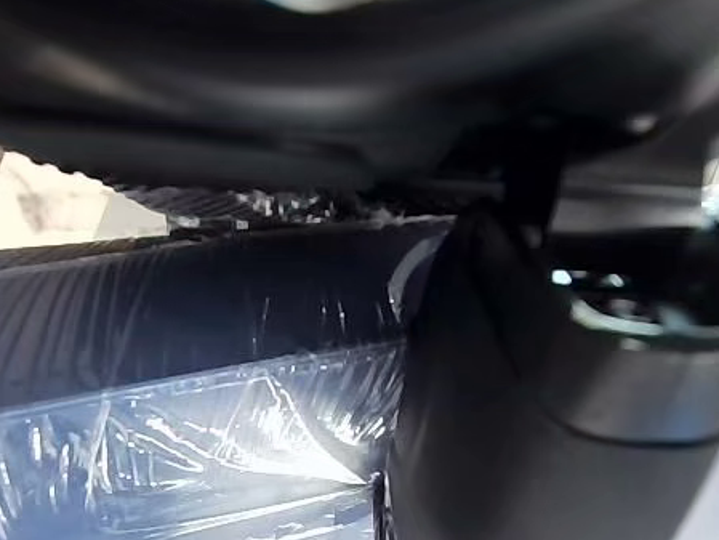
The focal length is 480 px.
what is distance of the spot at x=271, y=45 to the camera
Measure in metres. Roughly 0.045 m.
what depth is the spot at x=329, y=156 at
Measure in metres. Roughly 0.054 m.
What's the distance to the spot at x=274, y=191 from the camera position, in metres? Roughly 0.067 m.
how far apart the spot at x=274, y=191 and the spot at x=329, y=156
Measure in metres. Roughly 0.016 m.
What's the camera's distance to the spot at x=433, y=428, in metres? Roughly 0.062 m.
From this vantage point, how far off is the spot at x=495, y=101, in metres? Roughly 0.049 m.
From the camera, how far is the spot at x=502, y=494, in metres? Roughly 0.053 m.
